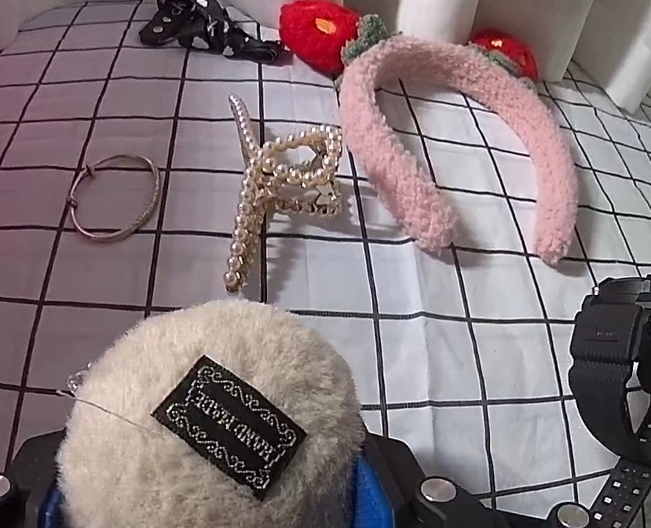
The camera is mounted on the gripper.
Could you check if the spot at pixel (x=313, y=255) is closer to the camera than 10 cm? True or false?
False.
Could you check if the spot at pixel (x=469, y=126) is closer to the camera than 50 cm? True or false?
True.
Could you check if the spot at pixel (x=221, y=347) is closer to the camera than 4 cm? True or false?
False.
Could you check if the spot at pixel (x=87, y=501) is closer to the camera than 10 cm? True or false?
True.
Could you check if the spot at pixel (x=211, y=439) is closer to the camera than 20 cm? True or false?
True.
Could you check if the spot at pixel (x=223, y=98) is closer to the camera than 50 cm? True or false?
True.
